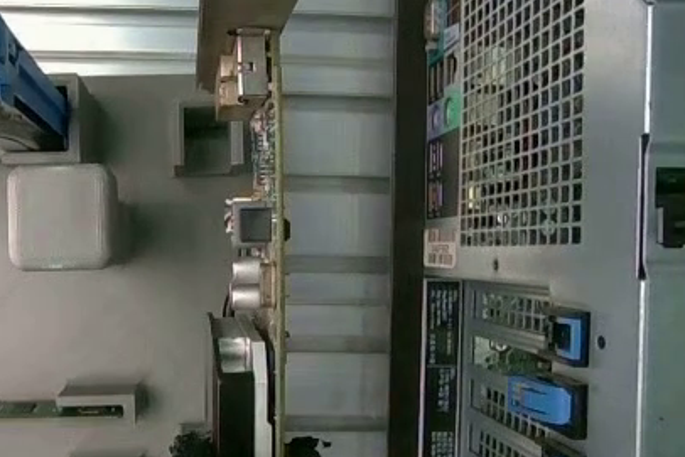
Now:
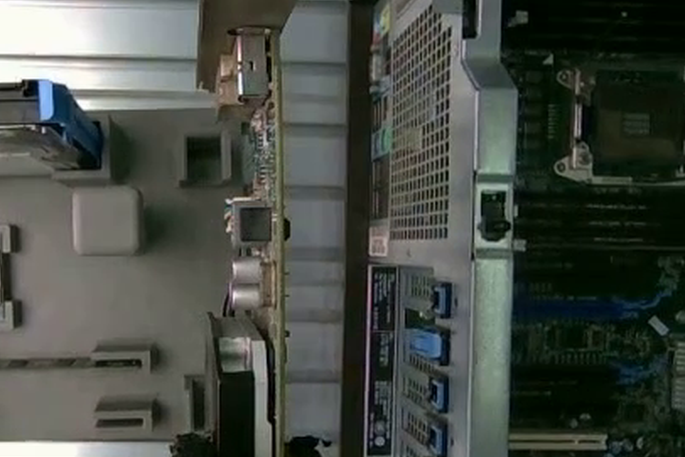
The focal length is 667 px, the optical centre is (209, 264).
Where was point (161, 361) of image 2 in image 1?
[149, 405]
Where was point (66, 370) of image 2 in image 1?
[24, 419]
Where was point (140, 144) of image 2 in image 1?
[122, 119]
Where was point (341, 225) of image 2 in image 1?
[386, 228]
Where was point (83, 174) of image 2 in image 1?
[43, 157]
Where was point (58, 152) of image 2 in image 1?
out of view
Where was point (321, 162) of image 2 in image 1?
[359, 145]
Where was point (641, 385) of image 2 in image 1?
out of view
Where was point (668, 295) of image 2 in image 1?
out of view
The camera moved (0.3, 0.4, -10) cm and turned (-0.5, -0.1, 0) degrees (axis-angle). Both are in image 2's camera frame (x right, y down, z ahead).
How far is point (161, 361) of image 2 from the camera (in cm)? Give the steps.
In image 1: (149, 405)
Lens distortion: small
With the camera's turn undone = (149, 405) rotated by (0.5, 0.1, 0) degrees = (150, 399)
Parallax in y = 399 - 361 = 38 px
Pixels from centre = 399 - 264 = 135 px
Depth = (focal length * move down - pixels from centre * move ahead) / parallax = (667 * 0.4 - 135 * (-10)) / 38 = (266.8 - (-1350)) / 38 = 1616.8 / 38 = 42.5 cm
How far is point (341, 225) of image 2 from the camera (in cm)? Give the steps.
In image 1: (386, 228)
Lens distortion: small
With the camera's turn undone = (386, 228) rotated by (0.5, 0.1, 0) degrees = (387, 222)
Parallax in x = 387 - 341 = 46 px
Pixels from centre = 387 - 209 = 178 px
Depth = (focal length * move right - pixels from centre * move ahead) / parallax = (667 * 0.3 - 178 * (-10)) / 46 = (200.1 - (-1780)) / 46 = 1980.1 / 46 = 43.0 cm
